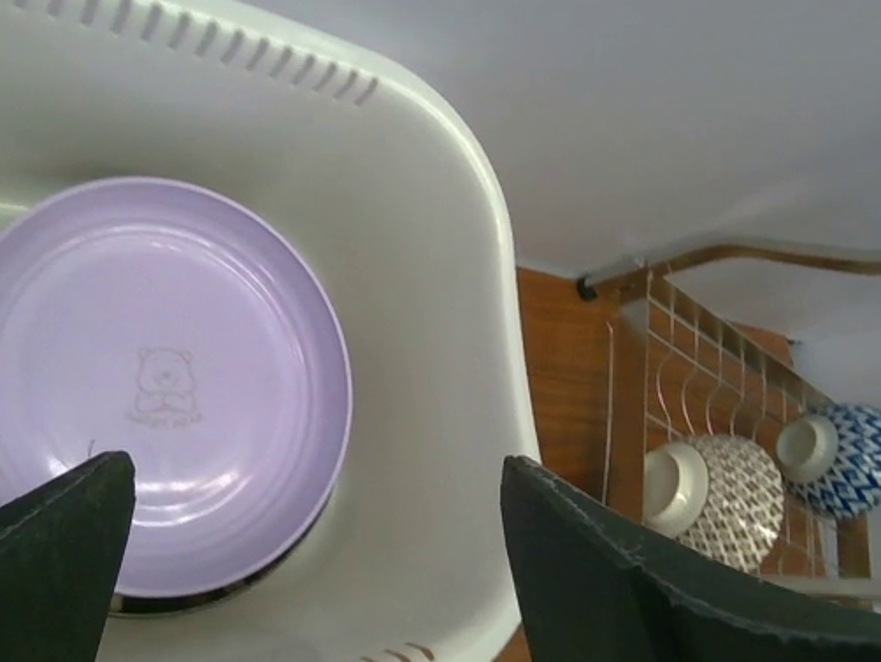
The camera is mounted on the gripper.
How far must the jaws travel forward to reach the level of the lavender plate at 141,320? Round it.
16 cm forward.

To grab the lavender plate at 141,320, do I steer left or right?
I'm going with left.

